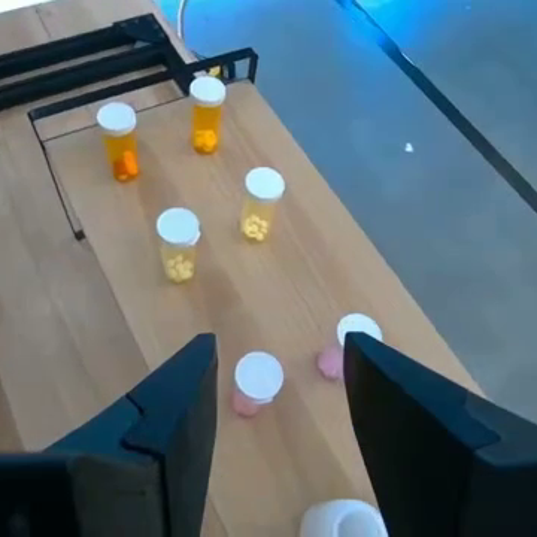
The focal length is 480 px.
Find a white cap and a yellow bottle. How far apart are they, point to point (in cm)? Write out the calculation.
White cap: pixel (115, 114), depth: about 34.0 cm
Yellow bottle: pixel (208, 88), depth: about 36.1 cm
Offset across the image: about 6.9 cm
Depth offset = 36.1 - 34.0 = 2.1 cm
Straight-line distance = sqrt(offset across the image^2 + depth offset^2) = sqrt(6.9^2 + 2.1^2) = 7.2 cm
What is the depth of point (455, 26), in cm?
217.5
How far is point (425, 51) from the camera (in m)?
2.070
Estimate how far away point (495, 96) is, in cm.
198.0
